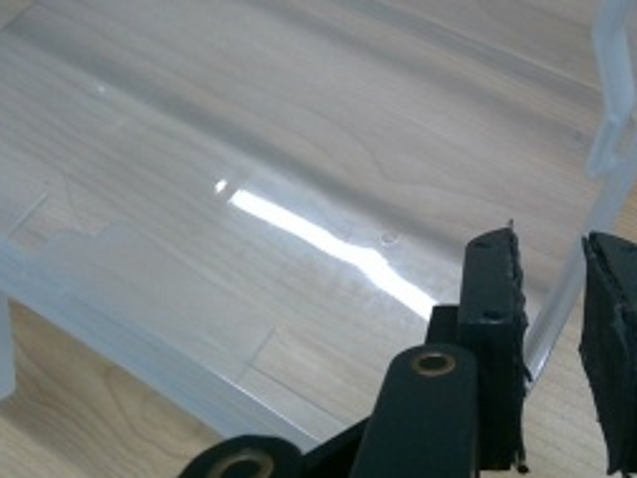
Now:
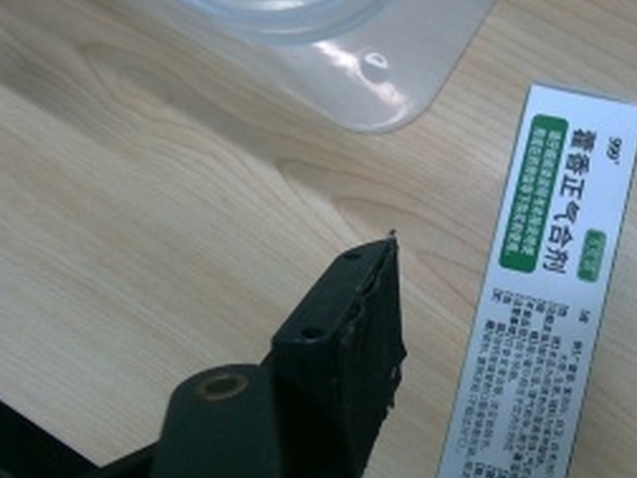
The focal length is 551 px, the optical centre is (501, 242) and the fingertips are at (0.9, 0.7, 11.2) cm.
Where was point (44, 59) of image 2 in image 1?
[61, 385]
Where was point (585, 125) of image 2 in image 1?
out of view
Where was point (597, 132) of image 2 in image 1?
out of view
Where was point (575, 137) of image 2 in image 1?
out of view
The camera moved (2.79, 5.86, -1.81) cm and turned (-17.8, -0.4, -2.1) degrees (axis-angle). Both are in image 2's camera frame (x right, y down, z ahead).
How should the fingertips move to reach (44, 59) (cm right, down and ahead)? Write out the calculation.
Match in image 1: (61, 385)
Lens distortion: small
Corrected for the turn = (61, 385) rotated by (17.8, 0.4, 2.1) degrees = (77, 195)
Parallax in y = 195 - 59 = 136 px
Pixels from centre = 195 - 242 = -47 px
Depth = (focal length * move down - pixels from centre * move ahead) / parallax = (551 * 5.86 - (-47) * (-1.81)) / 136 = (3228.86 - 85.07) / 136 = 3143.79 / 136 = 23.1 cm
Right of the camera: about -19.4 cm
Down from the camera: about -7.7 cm
From the fingertips = (right, down, depth) - fingertips = (-19.4, -7.7, 23.1) - (0.9, 0.7, 11.2) = (-20.3, -8.4, 11.9) cm
Between the fingers? no
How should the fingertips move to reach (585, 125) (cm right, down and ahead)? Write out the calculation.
Match in image 1: out of view, so can't triangulate
Depth by eye: about 12.4 cm
Right of the camera = (x - centre x) * depth / focal length = (585 - 501) * 12.4 / 551 = 1.9 cm
Down from the camera = (y - centre y) * depth / focal length = (125 - 242) * 12.4 / 551 = -2.6 cm
From the fingertips = (right, down, depth) - fingertips = (1.9, -2.6, 12.4) - (0.9, 0.7, 11.2) = (1.0, -3.3, 1.2) cm
Between the fingers? no
